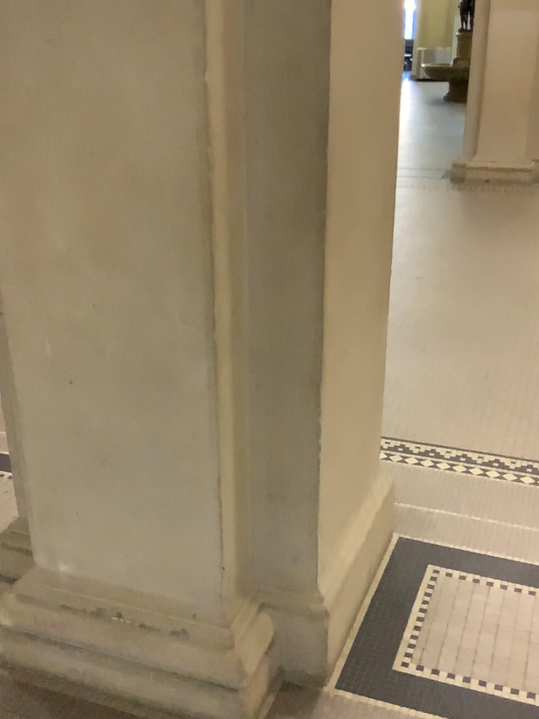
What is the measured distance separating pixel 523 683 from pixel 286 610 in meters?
0.63

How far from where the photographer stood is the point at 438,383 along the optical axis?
3.92 m

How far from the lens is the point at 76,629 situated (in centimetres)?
204

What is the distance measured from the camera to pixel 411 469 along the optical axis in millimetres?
3136

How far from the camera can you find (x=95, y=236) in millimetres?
1699

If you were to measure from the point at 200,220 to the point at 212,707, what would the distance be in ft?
3.73

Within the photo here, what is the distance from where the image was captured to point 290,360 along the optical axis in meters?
1.86

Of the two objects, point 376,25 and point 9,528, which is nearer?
point 376,25

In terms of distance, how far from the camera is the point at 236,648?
1.91 metres

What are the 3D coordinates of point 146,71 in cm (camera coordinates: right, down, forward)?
(-23, -53, 154)

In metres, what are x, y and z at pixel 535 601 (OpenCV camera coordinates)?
(0.77, 0.71, 2.38)

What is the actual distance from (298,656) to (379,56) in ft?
4.84

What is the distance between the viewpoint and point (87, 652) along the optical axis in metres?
2.04

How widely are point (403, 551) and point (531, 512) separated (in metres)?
0.54

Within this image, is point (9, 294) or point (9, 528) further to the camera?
point (9, 528)

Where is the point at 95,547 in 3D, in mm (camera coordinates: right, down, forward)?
(-430, 465, 2018)

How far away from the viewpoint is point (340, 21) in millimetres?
1595

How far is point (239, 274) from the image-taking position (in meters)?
1.76

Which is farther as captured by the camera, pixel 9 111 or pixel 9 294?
pixel 9 294

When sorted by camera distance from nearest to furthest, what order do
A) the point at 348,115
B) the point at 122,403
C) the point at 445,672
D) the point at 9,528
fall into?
1. the point at 348,115
2. the point at 122,403
3. the point at 445,672
4. the point at 9,528

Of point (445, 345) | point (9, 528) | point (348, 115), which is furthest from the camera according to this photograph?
point (445, 345)

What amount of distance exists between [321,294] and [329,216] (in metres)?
0.17

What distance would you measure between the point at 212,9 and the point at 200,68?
0.10m
